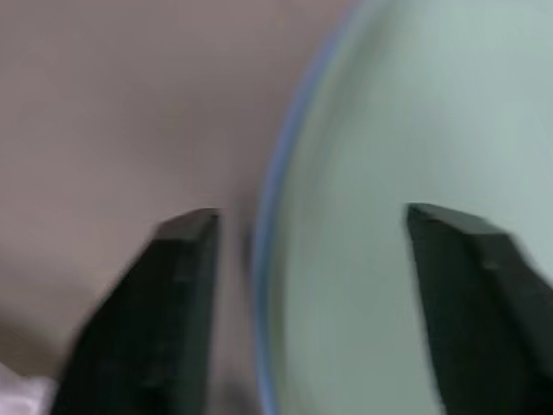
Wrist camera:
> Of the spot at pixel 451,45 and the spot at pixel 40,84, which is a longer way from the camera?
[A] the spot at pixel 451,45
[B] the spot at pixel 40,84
[A] the spot at pixel 451,45
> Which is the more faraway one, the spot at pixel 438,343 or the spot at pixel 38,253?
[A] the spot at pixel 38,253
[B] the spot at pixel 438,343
[A] the spot at pixel 38,253
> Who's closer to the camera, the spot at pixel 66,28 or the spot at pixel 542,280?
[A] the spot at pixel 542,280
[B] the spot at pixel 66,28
[A] the spot at pixel 542,280
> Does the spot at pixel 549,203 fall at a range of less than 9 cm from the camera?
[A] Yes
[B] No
[B] No
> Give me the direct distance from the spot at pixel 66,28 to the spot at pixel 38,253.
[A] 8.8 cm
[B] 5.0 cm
[B] 5.0 cm
